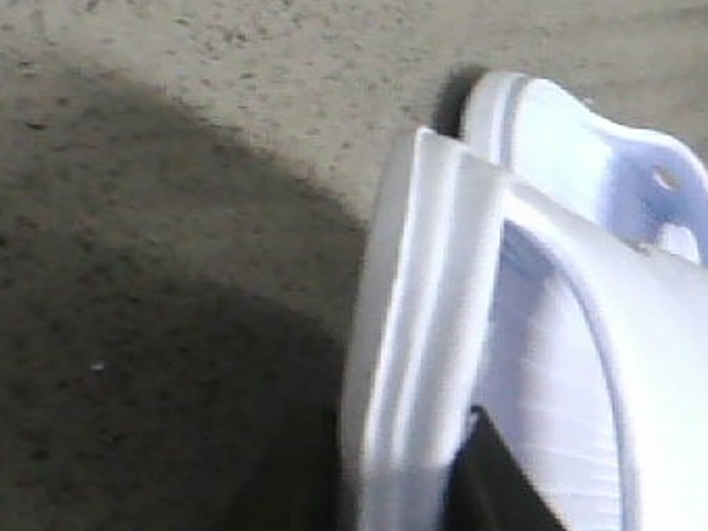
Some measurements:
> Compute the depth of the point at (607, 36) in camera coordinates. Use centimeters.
Around 47.6 cm
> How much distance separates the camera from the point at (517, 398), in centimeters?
Around 14.1 cm
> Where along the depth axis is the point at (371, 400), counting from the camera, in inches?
Around 3.7 in
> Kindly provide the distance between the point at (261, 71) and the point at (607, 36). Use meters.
Around 0.266 m
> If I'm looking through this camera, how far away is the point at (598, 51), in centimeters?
Around 46.8 cm
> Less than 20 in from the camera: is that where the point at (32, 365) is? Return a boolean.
True
